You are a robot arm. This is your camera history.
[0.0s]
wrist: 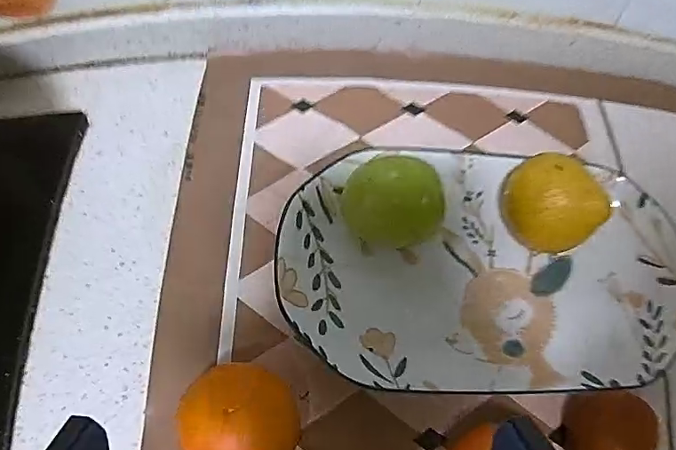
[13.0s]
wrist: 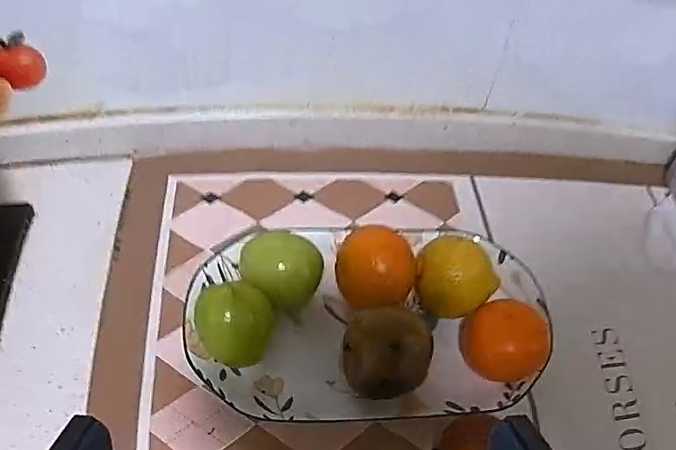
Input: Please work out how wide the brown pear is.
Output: approximately 2.3 inches
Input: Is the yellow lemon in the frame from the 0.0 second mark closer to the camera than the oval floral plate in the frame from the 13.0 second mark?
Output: yes
